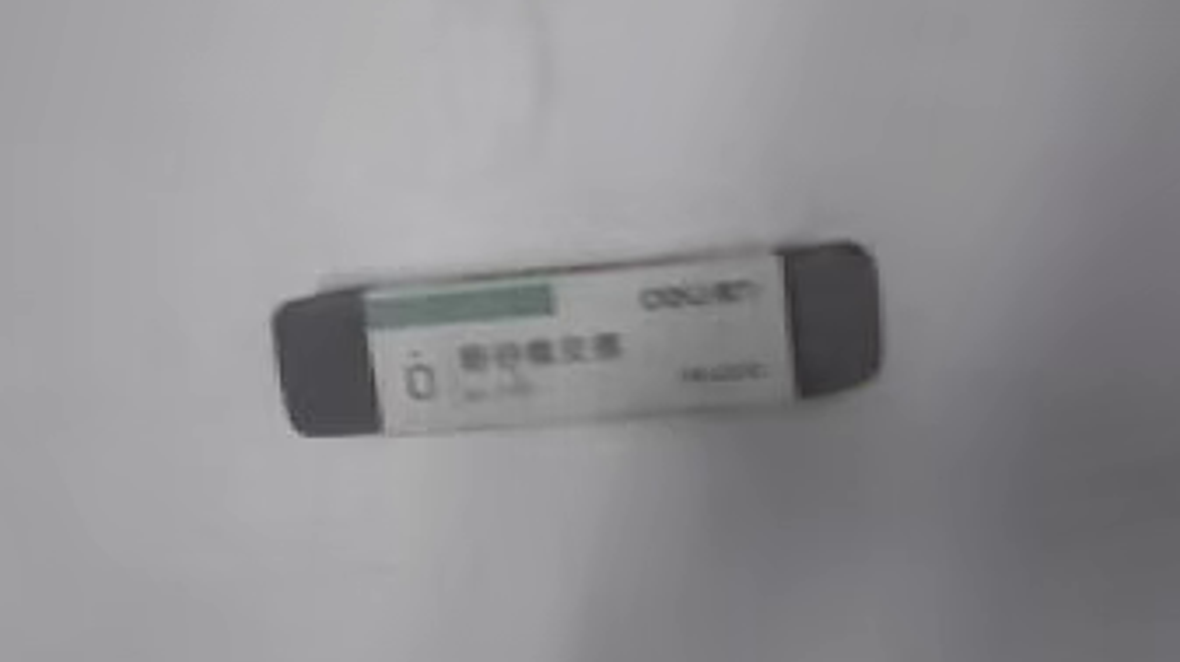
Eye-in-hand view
<question>The eraser located at column 730, row 327 — how wide is it in reality? Reply in plain English.</question>
<answer>1.6 cm, roughly.</answer>
<question>What would the eraser located at column 730, row 327 measure tip to tip? Reply in plain English.</question>
<answer>Looks like 6.3 cm.</answer>
<question>the depth at the eraser located at column 730, row 327? Reply in plain English.</question>
<answer>Roughly 17.8 cm.</answer>
